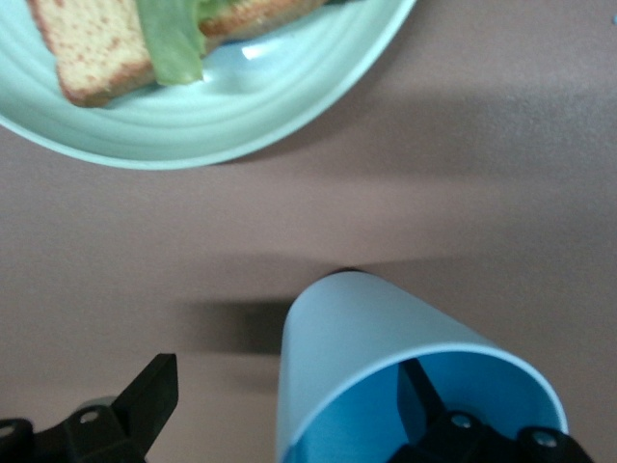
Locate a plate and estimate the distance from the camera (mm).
<240, 106>, 141 mm
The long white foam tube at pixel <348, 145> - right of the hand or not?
This photo doesn't show any long white foam tube.
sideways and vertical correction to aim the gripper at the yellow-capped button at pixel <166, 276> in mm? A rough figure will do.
There isn't a yellow-capped button in this view.
